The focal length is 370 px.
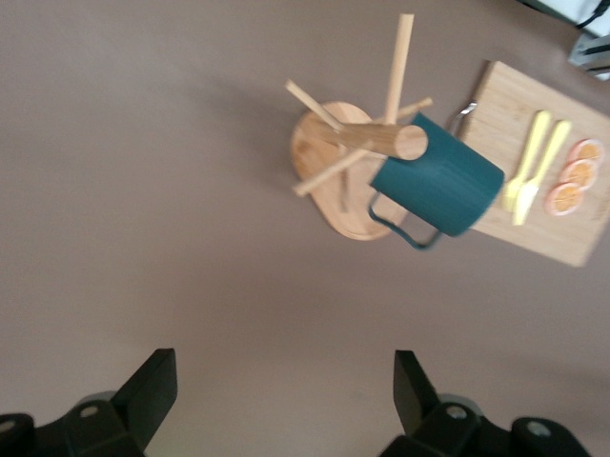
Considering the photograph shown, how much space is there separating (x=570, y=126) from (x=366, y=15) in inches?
14.34

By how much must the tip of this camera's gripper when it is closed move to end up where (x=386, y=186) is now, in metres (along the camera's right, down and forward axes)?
(0.079, -0.103, 0.161)

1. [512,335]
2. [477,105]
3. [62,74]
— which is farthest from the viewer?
[512,335]

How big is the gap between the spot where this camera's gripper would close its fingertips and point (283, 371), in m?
0.503

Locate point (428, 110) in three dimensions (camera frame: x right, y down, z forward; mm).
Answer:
(180, -182, 549)

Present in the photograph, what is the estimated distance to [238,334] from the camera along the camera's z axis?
1.966 ft

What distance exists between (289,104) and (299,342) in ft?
1.248

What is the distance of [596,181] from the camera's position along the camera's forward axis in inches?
24.23

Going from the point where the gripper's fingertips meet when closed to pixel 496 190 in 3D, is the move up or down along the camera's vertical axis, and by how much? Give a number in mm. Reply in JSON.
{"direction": "up", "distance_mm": 97}

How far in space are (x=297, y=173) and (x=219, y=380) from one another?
368 millimetres

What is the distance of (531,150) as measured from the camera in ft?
1.872

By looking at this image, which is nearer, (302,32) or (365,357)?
(302,32)

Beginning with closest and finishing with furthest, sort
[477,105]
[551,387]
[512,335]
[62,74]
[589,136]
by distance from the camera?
[62,74] < [477,105] < [589,136] < [512,335] < [551,387]

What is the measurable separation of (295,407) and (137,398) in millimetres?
602

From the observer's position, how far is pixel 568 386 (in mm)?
764

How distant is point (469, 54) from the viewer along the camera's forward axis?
0.535 m

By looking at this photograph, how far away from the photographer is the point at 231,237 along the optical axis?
55.1 centimetres

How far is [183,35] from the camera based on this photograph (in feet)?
1.528

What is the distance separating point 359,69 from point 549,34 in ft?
0.975

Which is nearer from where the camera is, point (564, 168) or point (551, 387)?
point (564, 168)

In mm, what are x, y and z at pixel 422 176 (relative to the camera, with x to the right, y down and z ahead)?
(93, -45, 299)

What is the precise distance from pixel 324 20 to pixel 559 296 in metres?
0.642

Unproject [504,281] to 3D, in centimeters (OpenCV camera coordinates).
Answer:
(35.4, 8.8, 66.1)

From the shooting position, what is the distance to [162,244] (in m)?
0.536

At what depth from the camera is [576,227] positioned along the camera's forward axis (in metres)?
0.636

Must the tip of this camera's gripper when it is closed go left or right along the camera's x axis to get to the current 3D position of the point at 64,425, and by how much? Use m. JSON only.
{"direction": "left", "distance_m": 0.056}
